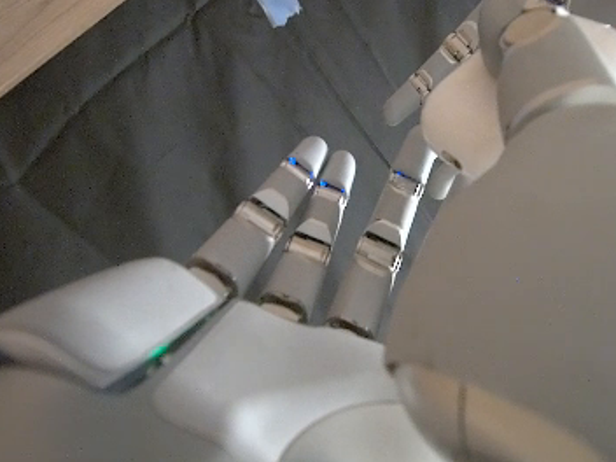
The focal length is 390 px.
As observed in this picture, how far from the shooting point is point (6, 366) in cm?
6.1

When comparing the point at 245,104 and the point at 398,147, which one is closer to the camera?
the point at 245,104

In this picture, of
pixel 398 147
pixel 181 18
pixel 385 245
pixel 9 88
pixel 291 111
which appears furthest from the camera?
pixel 398 147

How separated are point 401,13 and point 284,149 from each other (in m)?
0.341

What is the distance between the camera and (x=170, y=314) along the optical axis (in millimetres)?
75

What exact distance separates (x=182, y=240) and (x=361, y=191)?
0.916 ft

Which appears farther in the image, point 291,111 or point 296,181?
point 291,111

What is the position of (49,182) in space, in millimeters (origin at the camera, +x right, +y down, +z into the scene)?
(-278, -48, 491)

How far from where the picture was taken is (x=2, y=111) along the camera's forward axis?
18.77 inches

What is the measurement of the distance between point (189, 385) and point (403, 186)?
0.335ft

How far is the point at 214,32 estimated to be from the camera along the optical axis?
55.9 cm

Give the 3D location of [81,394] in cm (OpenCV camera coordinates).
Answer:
(-3.0, 2.1, 6.0)

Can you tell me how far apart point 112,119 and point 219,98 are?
12.8 centimetres

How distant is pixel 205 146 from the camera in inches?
21.66

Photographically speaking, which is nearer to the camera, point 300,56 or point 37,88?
point 37,88

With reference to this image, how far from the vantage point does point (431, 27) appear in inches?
28.39

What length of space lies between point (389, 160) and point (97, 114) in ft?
1.368

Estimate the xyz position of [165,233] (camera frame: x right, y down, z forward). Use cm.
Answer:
(-17.3, 0.4, 53.0)

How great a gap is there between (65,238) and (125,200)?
7.1 cm

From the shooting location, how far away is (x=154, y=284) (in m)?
0.078

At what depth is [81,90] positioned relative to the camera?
1.639 ft

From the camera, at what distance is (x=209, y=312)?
8.0 cm

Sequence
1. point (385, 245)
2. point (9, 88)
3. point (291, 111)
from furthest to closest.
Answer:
point (291, 111) > point (9, 88) > point (385, 245)
